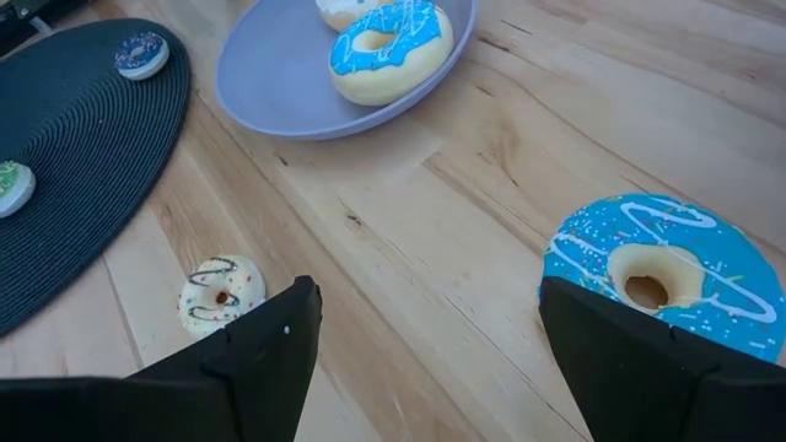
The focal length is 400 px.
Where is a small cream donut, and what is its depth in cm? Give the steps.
Location: (225, 290)
Opposite edges: (180, 315), (256, 268)
Apparent size = sqrt((256 - 180)^2 + (315 - 268)^2) = 89 px
Actual size: about 4.6 cm
Depth = focal length * actual size / apparent size = 400 * 4.6 / 89 = 20.7 cm
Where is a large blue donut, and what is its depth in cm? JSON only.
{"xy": [405, 17], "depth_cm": 24.7}
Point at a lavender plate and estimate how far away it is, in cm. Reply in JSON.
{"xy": [279, 96], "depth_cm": 29.4}
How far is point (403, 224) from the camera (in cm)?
22.4
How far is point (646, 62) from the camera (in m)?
0.23
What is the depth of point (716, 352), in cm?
6.5
